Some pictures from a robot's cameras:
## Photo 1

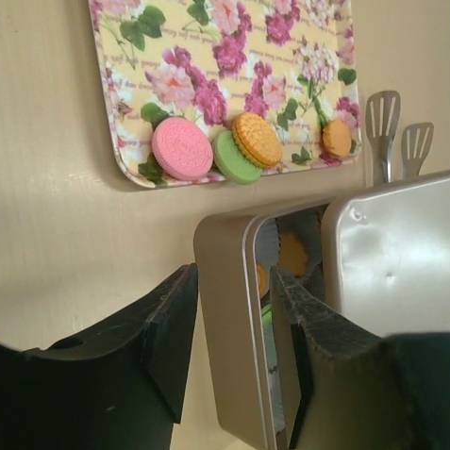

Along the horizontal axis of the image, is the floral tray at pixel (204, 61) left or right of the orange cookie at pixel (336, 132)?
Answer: left
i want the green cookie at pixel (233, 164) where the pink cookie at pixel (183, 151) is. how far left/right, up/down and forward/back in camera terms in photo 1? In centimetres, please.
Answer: 3.2 to the left / 0.4 up / 2.4 back
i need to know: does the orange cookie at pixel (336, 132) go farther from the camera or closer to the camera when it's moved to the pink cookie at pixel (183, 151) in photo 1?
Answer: closer
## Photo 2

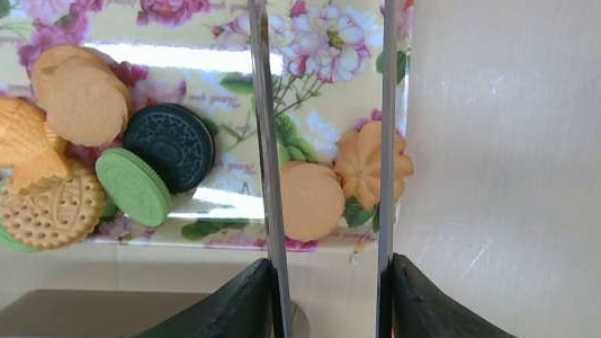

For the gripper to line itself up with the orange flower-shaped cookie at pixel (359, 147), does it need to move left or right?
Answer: right
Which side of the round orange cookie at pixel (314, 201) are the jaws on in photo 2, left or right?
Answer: right
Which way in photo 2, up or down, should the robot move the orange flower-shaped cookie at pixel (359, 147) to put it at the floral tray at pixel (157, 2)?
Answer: up
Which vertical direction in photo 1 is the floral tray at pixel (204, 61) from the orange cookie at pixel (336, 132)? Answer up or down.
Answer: up
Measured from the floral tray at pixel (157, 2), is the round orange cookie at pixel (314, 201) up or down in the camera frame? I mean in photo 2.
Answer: down
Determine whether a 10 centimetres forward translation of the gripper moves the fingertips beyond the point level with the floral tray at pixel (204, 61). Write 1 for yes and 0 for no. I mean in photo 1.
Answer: 0
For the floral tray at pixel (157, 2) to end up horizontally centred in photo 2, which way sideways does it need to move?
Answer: right
